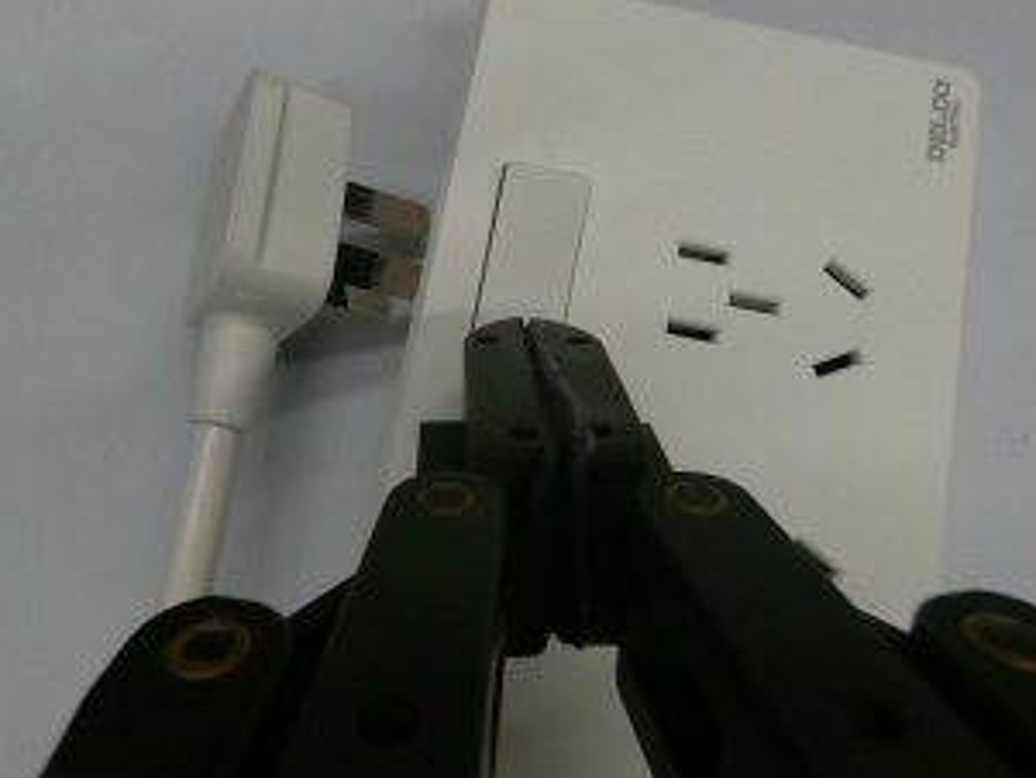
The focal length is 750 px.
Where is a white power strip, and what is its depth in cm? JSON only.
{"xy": [703, 204], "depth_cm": 11.9}
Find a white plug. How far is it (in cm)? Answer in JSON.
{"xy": [273, 208], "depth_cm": 10.6}
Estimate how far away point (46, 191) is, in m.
0.140
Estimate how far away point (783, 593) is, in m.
0.061
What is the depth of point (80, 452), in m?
0.133
